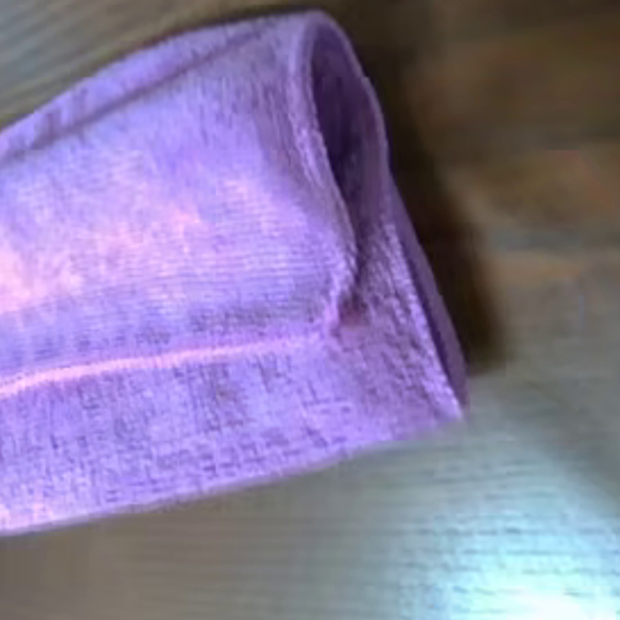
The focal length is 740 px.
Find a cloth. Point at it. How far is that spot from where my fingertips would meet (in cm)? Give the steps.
Where the fingertips would meet: at (280, 535), depth: about 9.5 cm
Cloth: at (130, 328), depth: about 18.6 cm
Forward = object depth - fingertip depth = 18.6 - 9.5 = 9.1 cm
Right of the fingertips: about -3.8 cm
Down from the fingertips: about -1.9 cm
Straight-line distance = sqrt(forward^2 + right^2 + down^2) = sqrt(9.1^2 + (-3.8)^2 + (-1.9)^2) = 10.0 cm
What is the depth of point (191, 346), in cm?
17.6
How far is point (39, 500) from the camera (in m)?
0.211
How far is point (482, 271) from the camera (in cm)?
15.2
